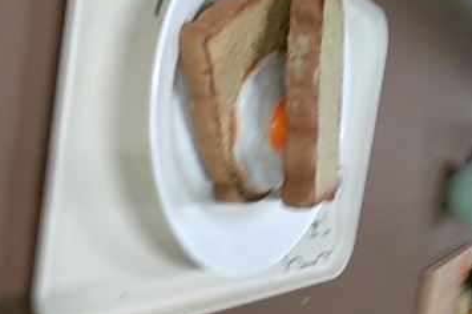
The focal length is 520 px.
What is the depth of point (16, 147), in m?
0.233
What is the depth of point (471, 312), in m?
1.124
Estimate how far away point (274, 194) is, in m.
0.362
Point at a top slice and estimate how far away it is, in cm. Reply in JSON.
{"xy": [314, 87], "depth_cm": 29.3}
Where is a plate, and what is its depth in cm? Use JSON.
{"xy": [210, 229], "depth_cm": 34.7}
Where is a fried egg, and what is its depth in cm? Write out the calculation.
Location: (258, 127)
Opposite edges: (258, 192), (260, 63)
Size in pixels = sqrt((260 - 258)^2 + (192 - 63)^2) = 129 px
True size: about 8.3 cm
Distance from the camera = focal length * true size / size in pixels = 520 * 8.3 / 129 = 33.5 cm
